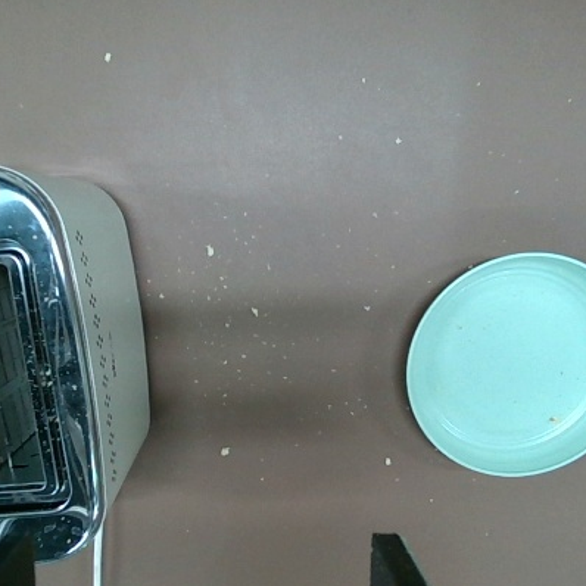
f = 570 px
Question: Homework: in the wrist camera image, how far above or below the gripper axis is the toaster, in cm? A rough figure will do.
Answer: 9 up

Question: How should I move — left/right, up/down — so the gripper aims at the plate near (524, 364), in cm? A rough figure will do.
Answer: 26 to the right; 0 up

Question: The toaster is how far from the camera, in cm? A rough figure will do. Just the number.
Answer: 32

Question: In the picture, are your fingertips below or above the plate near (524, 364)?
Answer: below

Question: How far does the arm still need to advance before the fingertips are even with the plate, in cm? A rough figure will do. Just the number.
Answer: 34

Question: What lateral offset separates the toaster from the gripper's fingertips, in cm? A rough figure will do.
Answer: 11 to the left

